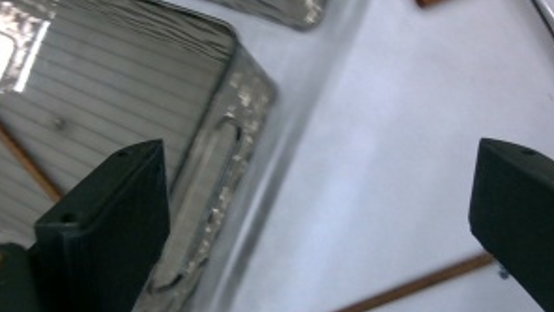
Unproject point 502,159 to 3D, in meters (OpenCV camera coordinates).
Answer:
(0.048, 0.001, 0.084)

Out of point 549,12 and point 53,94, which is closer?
point 549,12

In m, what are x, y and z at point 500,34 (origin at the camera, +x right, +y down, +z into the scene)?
(0.119, -0.064, 0.208)

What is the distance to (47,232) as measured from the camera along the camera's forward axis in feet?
0.207

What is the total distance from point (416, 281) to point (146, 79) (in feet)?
0.642

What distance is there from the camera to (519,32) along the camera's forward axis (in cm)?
20.5

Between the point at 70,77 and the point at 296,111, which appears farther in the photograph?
the point at 70,77

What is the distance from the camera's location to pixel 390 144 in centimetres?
21.7

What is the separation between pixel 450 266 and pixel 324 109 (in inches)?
4.10

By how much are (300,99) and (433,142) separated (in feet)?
0.250

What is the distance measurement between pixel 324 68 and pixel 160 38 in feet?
0.342

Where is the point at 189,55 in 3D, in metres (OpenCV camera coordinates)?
(-0.054, -0.063, 0.250)

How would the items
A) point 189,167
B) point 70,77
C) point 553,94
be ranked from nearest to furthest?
point 189,167, point 553,94, point 70,77

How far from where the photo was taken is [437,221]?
208mm

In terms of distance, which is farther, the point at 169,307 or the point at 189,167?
the point at 169,307

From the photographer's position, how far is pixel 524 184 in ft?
0.258

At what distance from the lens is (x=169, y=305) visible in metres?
0.208

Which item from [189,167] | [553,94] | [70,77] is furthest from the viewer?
[70,77]

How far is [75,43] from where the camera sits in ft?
0.894

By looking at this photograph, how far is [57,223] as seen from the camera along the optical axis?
0.064 metres

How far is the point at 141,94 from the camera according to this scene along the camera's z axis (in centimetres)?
25.6

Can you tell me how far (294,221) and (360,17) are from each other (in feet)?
0.398

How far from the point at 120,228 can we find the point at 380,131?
0.169 m
